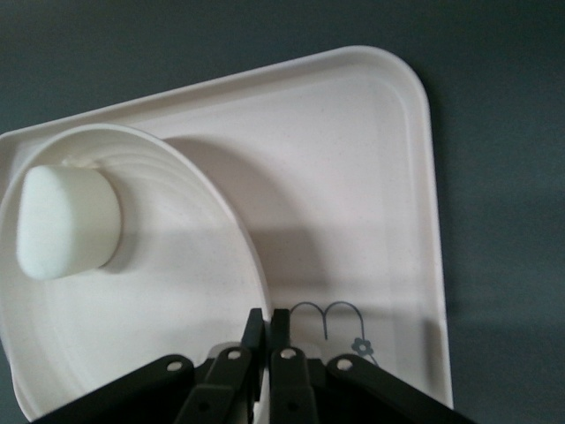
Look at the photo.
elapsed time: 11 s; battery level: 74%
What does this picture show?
A black gripper is over a pale tray on a dark surface, with a round, pale dish on the tray holding a white rounded object.
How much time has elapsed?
The elapsed time is 11 s.
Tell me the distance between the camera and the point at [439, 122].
About 15.2 cm.
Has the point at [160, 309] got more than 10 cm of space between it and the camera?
Yep.
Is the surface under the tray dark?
Yes, it is dark.
